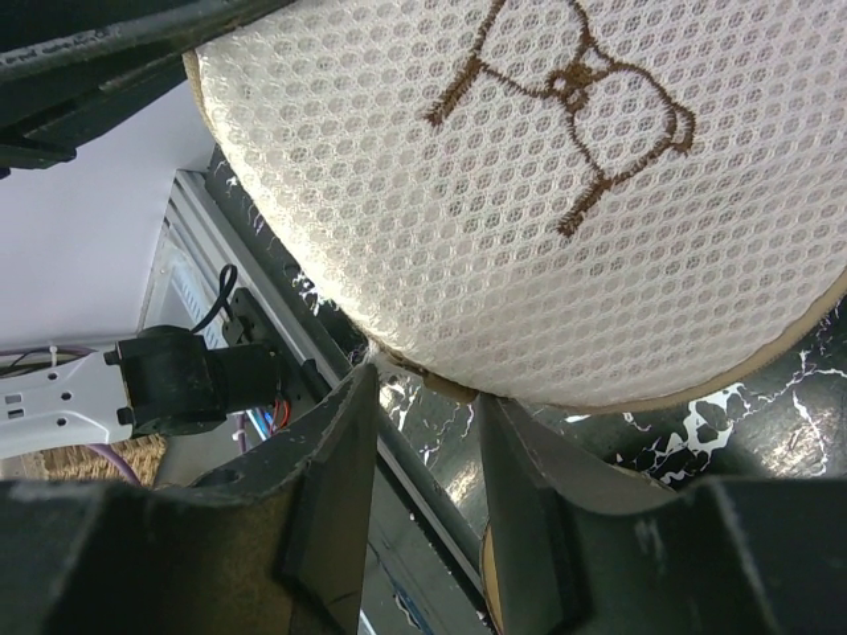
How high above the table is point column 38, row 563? About 0.280 m.
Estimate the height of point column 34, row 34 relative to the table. About 0.261 m.
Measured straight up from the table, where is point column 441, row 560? About 0.000 m.
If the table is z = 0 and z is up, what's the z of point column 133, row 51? About 0.249 m.
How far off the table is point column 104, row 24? About 0.252 m.
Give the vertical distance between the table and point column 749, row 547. About 0.253 m.
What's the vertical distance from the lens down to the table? About 0.286 m.
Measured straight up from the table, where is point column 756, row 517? About 0.251 m.
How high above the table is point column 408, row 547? About 0.000 m.
